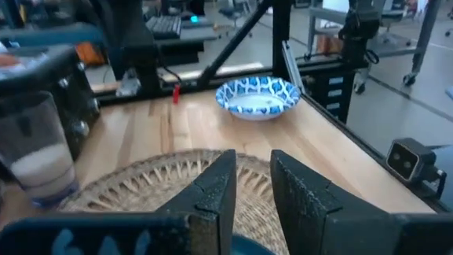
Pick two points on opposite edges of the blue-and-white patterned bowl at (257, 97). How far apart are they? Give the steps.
True span ~ 17.7 cm
Edges: (216, 98), (299, 98)
Span in the image = 299 - 216 = 83 px
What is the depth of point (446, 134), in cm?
191.8
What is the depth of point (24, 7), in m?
0.978
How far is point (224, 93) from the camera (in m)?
0.588
